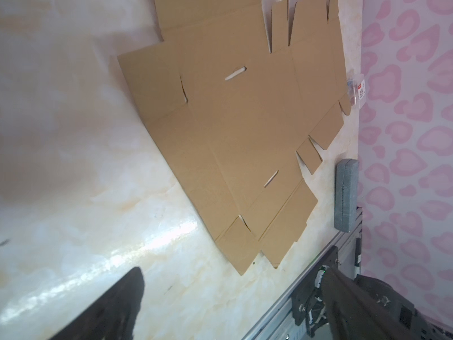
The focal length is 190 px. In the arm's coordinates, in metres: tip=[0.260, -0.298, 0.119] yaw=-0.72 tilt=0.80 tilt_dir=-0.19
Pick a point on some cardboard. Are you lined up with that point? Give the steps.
Cardboard: at (234, 104)
Going straight down, the gripper lands at: (149, 220)
Error right in the picture ~ 0.102 m
Error up in the picture ~ 0.111 m
Picture right, in the arm's axes = (cos(yaw), sin(yaw)) = (cos(-0.72), sin(-0.72)) = (0.752, -0.659)
Picture up, in the arm's axes = (-sin(yaw), cos(yaw)) = (0.659, 0.752)
Move = error right * picture right + error up * picture up = 0.102 * (0.752, -0.659) + 0.111 * (0.659, 0.752) = (0.150, 0.016) m
Target = tip + move = (0.260, -0.298) + (0.150, 0.016) = (0.410, -0.282) m
Distance to move = sqrt(0.150**2 + 0.016**2) = 0.151 m
Lined up (within 0.02 m)? 0.151 >= 0.02, so no
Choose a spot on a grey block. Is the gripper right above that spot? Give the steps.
Grey block: at (348, 165)
Going straight down, the gripper lands at: (149, 220)
Error right in the picture ~ 0.425 m
Error up in the picture ~ 0.028 m
Picture right, in the arm's axes = (cos(yaw), sin(yaw)) = (cos(-0.72), sin(-0.72)) = (0.752, -0.659)
Picture up, in the arm's axes = (-sin(yaw), cos(yaw)) = (0.659, 0.752)
Move = error right * picture right + error up * picture up = 0.425 * (0.752, -0.659) + 0.028 * (0.659, 0.752) = (0.338, -0.259) m
Target = tip + move = (0.260, -0.298) + (0.338, -0.259) = (0.598, -0.557) m
Distance to move = sqrt(0.338**2 + (-0.259)**2) = 0.426 m
Lined up (within 0.02 m)? 0.426 >= 0.02, so no
